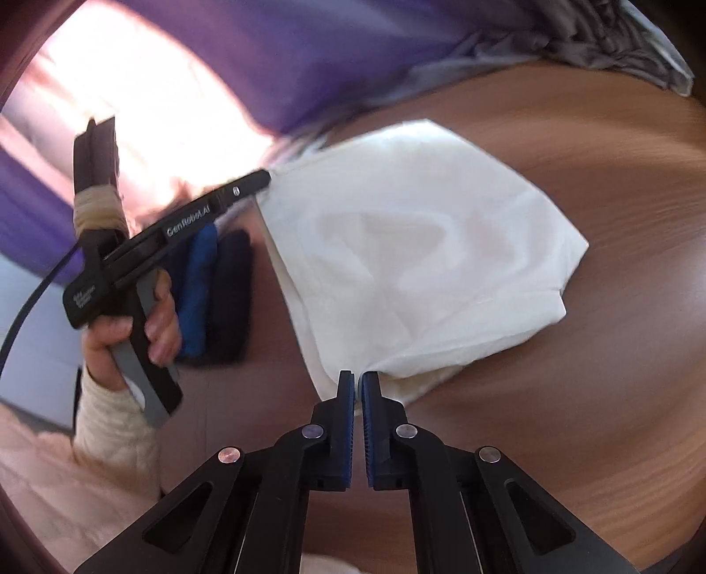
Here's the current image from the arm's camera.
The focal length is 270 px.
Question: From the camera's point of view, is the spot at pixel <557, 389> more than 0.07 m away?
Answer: Yes.

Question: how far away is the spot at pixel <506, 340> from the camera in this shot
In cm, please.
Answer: 13.0

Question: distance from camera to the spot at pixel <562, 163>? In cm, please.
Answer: 17.2

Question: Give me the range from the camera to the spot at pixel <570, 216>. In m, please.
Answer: 0.153

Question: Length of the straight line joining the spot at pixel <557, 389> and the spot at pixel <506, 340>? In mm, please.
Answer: 53

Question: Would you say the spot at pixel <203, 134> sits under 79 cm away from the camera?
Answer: Yes.

